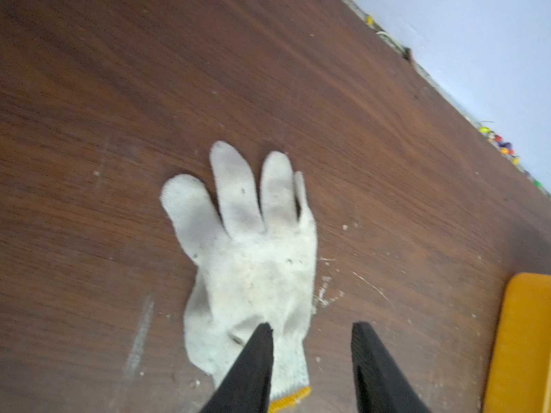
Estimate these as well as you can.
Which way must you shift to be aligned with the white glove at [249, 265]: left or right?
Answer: left
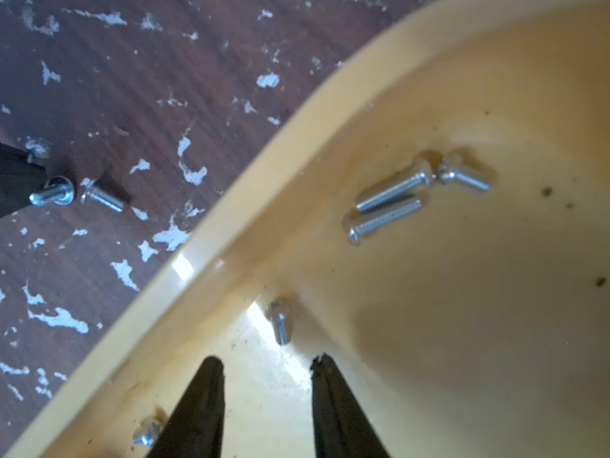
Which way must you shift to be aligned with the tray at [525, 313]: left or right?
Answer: right
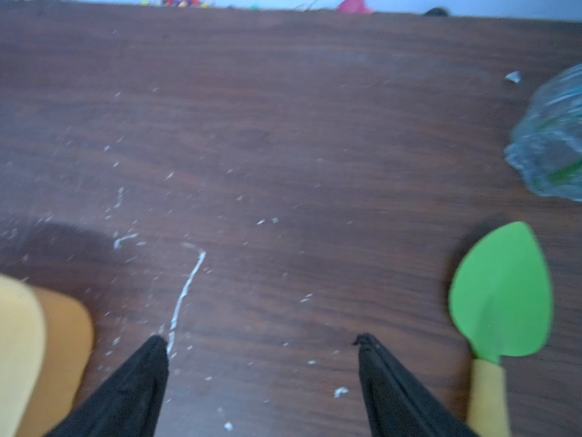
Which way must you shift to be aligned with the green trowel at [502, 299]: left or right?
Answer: right
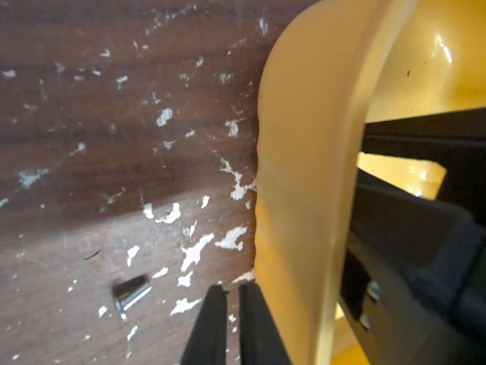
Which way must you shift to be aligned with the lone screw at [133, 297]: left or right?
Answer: left
